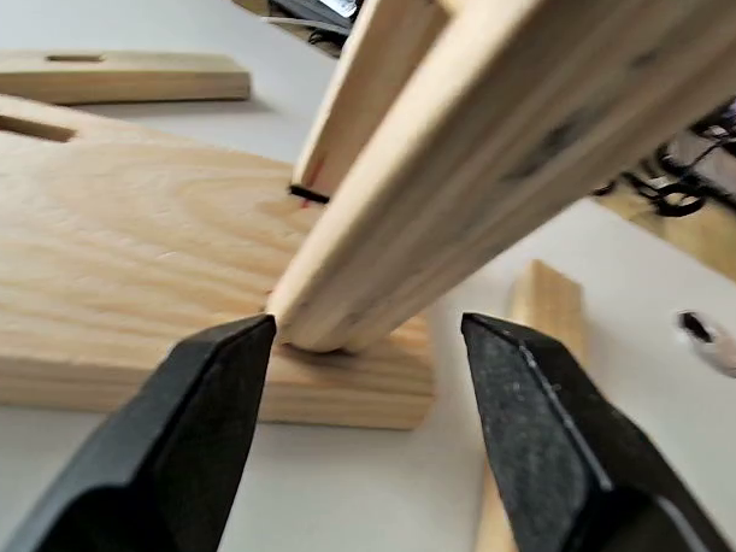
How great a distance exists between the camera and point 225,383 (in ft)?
0.223

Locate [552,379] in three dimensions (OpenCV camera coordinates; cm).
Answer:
(3.2, 1.8, 6.2)

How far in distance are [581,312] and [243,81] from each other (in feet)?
0.945

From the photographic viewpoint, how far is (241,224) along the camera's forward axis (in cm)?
15.9

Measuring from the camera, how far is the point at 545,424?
0.059 meters

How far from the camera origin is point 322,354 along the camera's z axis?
12.7cm

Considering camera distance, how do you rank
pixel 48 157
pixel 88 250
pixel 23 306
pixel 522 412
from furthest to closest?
1. pixel 48 157
2. pixel 88 250
3. pixel 23 306
4. pixel 522 412

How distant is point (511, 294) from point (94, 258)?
0.211 metres

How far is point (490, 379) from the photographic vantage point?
8.1 cm

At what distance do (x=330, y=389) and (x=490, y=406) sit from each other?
2.28 inches

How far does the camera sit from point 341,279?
0.303ft

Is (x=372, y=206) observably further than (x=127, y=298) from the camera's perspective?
No

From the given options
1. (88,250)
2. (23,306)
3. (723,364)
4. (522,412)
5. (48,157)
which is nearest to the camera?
(522,412)

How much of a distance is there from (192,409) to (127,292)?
0.081 metres

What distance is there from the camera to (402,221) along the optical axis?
0.075 meters

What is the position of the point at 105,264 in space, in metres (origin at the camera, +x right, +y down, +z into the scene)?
(-0.088, -0.004, 0.123)

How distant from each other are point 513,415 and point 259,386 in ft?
0.188

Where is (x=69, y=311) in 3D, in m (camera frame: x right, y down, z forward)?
(-0.089, 0.011, 0.108)

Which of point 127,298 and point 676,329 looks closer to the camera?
point 127,298

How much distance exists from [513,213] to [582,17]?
0.033 metres

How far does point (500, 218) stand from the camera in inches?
3.00

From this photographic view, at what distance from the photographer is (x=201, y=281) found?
0.430 ft

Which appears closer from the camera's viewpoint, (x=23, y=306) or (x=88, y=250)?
(x=23, y=306)
